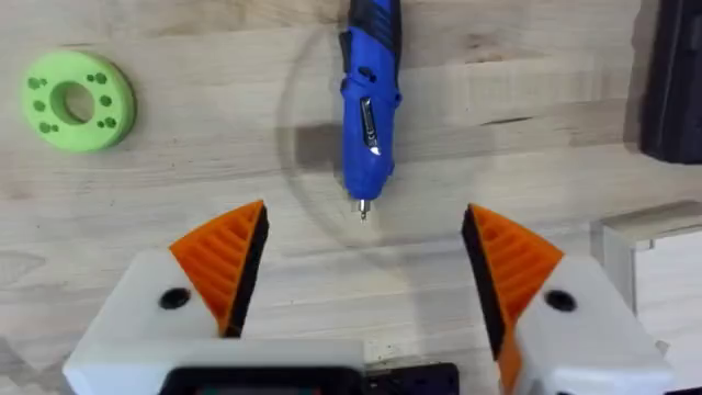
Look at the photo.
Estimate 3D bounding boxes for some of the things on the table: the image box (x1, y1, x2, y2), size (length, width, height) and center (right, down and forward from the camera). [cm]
- green plastic ring: [23, 52, 135, 151], [9.0, 8.2, 2.2], [-24.1, -8.6, 36.3] cm

